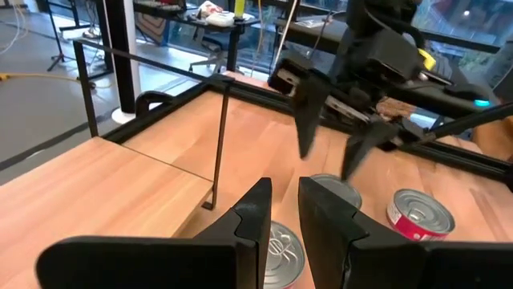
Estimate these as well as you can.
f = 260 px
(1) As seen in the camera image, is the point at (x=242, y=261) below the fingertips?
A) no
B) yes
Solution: B
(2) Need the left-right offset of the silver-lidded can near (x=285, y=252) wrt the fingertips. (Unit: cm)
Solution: right by 1.9 centimeters
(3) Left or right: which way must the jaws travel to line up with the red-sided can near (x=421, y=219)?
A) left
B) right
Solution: B
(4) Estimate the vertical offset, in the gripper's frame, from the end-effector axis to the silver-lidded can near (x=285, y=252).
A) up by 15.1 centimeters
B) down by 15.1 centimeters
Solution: B
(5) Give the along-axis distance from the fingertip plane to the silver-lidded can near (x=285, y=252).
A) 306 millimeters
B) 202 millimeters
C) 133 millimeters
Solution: C
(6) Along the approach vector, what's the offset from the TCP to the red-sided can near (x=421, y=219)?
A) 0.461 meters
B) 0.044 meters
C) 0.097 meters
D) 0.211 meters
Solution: D
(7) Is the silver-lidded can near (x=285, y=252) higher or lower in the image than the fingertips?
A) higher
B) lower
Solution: B
